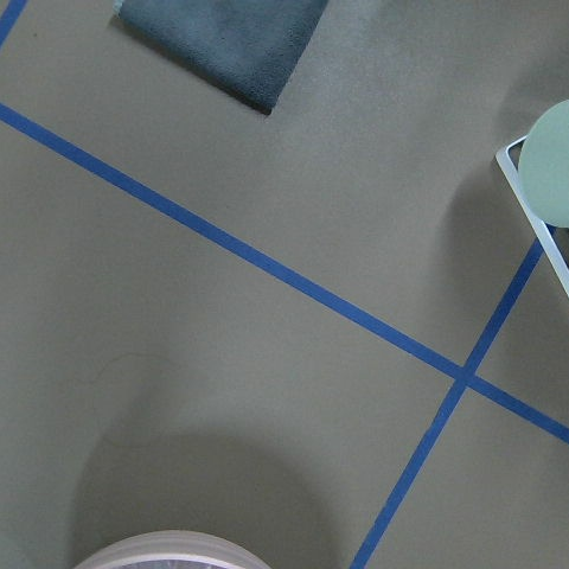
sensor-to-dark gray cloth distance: 37 centimeters
